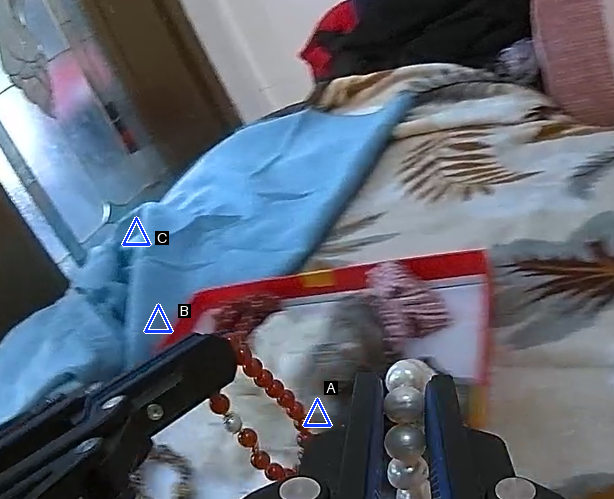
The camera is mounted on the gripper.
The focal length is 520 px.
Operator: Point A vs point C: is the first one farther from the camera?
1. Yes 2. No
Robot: 2. No
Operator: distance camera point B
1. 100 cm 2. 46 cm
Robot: 2. 46 cm
